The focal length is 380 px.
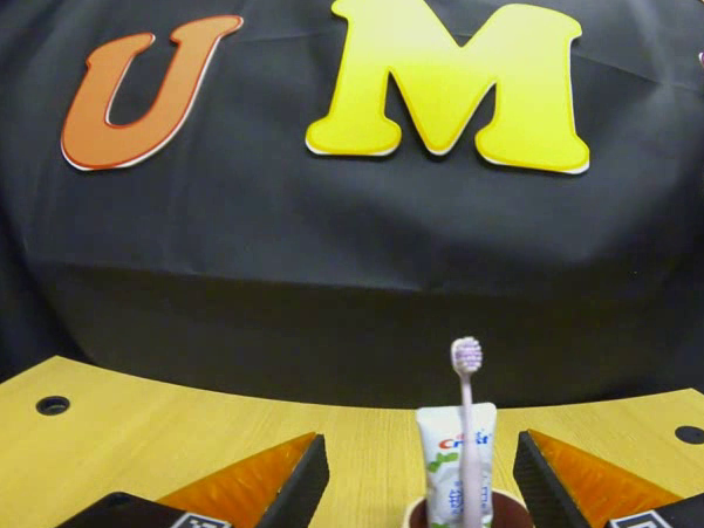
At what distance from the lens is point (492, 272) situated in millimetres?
426

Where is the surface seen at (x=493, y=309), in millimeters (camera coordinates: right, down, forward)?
(172, 63, 430)

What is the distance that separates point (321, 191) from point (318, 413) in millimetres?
305

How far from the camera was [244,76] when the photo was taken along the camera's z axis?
466 millimetres

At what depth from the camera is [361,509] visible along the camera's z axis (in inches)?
9.73

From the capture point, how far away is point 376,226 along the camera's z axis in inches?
17.19

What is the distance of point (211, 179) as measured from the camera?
0.459 metres

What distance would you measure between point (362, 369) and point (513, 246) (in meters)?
0.254

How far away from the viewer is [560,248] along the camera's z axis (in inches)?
16.37

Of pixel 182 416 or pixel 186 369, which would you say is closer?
pixel 182 416

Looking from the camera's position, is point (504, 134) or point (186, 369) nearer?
point (504, 134)

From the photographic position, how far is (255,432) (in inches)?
14.82

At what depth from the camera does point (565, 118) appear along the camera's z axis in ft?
1.322

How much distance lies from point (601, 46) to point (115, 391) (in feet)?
2.998

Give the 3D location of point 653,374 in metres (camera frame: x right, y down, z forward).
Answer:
(0.466, 0.195, 0.424)

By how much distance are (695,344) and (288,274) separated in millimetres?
649

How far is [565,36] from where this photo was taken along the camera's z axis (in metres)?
0.390

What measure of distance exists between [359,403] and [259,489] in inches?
14.84

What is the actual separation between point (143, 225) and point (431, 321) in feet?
1.351

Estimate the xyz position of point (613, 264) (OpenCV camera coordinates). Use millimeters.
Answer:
(341, -5, 407)
